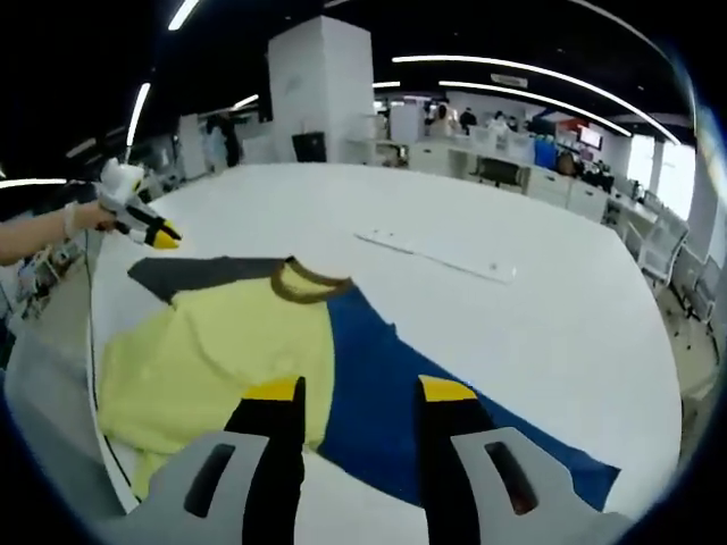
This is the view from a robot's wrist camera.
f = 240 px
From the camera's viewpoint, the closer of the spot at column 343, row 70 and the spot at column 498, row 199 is the spot at column 498, row 199.
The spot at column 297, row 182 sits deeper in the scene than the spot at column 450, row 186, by 0.129 meters.
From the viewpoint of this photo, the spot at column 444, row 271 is 0.360 meters away.
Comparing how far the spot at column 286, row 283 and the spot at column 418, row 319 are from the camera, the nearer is the spot at column 418, row 319.
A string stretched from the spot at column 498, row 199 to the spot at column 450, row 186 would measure 0.173 meters.
